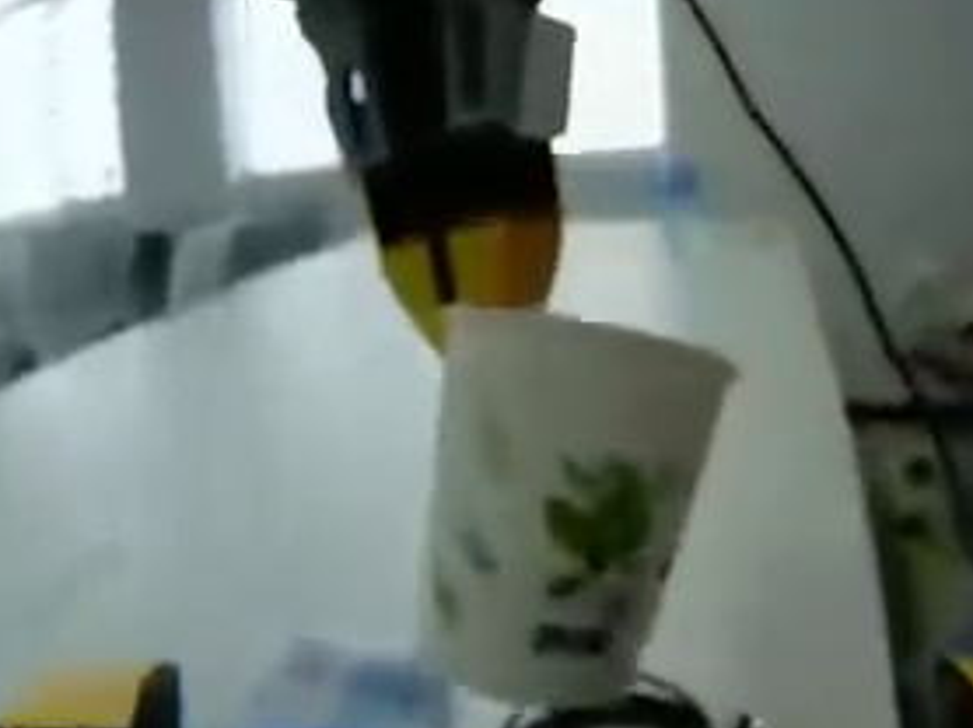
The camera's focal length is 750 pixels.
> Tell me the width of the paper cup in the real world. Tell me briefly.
About 0.054 m.
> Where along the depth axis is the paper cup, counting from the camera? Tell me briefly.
Depth: 0.145 m.
